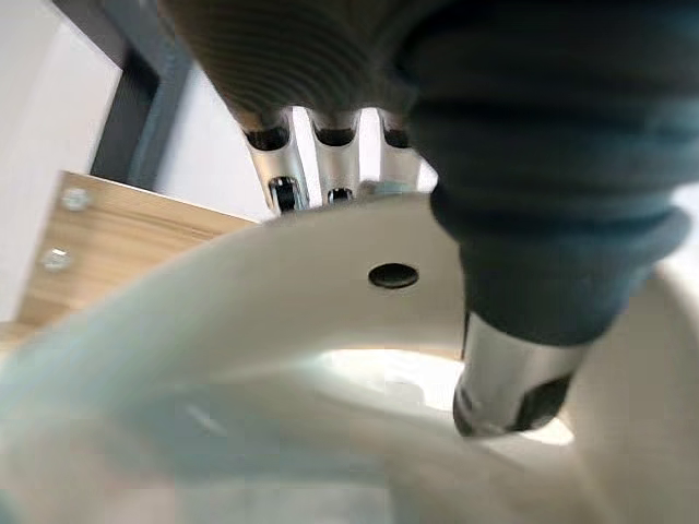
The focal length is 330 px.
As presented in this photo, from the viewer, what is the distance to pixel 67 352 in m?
0.084

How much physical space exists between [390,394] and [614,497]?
6.1cm

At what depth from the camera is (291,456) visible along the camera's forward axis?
0.086m

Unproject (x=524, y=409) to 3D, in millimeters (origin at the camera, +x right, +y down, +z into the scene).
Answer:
(32, 27, 64)

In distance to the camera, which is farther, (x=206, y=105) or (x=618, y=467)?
(x=206, y=105)

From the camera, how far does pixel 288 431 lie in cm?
9.1

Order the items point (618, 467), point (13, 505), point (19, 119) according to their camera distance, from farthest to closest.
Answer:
1. point (19, 119)
2. point (618, 467)
3. point (13, 505)

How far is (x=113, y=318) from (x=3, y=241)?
10.1 cm

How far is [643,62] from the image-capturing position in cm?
4.2

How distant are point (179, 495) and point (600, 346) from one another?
0.448 feet

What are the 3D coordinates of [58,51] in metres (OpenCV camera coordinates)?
(-0.147, -0.106, 0.159)

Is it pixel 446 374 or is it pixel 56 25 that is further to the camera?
pixel 56 25

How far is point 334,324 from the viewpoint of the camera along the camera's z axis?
0.107 metres

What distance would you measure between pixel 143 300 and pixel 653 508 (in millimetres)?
148

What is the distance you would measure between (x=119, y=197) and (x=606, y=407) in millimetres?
166

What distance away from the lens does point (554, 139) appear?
38 millimetres

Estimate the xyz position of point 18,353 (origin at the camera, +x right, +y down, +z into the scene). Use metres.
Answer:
(-0.105, 0.026, 0.100)

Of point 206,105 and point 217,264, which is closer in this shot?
point 217,264

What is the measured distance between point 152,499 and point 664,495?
0.389 feet

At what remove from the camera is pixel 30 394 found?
72mm

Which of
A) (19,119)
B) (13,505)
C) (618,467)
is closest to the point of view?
(13,505)

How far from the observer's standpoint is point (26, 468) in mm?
64

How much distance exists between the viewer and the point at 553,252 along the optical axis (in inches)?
1.74
